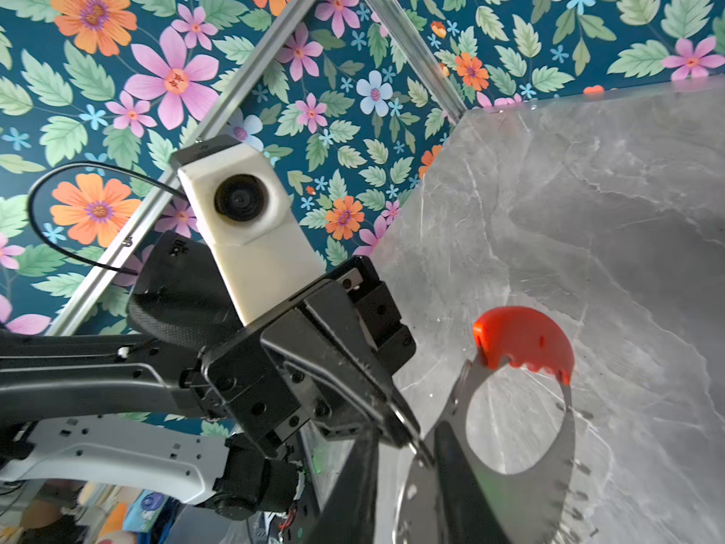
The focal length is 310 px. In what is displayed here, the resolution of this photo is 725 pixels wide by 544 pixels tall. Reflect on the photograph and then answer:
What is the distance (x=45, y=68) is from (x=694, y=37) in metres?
0.89

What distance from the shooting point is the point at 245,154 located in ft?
0.43

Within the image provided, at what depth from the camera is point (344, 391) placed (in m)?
0.12

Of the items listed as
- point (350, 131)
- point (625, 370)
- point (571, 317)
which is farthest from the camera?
point (350, 131)

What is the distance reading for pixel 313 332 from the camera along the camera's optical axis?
0.469 ft

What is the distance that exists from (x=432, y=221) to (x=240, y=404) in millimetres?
502

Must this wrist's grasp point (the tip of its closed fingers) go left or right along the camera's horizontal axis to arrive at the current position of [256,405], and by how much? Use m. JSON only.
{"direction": "left", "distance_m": 0.065}

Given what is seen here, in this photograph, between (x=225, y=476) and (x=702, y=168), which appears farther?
(x=225, y=476)

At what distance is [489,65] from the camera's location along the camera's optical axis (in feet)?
1.86

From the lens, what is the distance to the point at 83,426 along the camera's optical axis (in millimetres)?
370

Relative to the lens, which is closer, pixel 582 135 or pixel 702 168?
pixel 702 168

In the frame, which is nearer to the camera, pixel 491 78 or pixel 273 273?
pixel 273 273

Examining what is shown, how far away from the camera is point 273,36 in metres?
0.57

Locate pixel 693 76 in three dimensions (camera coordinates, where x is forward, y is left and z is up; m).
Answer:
(0.329, -0.426, 0.237)

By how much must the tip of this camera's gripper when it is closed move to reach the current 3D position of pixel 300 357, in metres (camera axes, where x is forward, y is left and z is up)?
(0.040, 0.037, 0.014)

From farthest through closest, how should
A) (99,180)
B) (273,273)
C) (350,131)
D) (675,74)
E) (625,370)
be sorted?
(350,131), (99,180), (675,74), (625,370), (273,273)

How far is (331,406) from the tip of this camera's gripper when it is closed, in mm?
71

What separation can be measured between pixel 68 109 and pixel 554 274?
76.4cm

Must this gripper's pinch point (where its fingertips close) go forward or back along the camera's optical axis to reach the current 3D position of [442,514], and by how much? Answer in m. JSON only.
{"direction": "back", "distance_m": 0.028}

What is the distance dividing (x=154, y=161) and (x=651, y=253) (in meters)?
0.76

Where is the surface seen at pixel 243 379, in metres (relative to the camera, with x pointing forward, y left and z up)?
(0.157, 0.056, -0.048)

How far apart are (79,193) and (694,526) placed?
2.815ft

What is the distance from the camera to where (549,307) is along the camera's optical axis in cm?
33.6

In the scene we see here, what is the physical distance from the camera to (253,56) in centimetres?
57.2

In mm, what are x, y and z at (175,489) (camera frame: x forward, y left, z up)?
(404, 218, -241)

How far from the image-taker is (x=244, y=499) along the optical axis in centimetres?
45.6
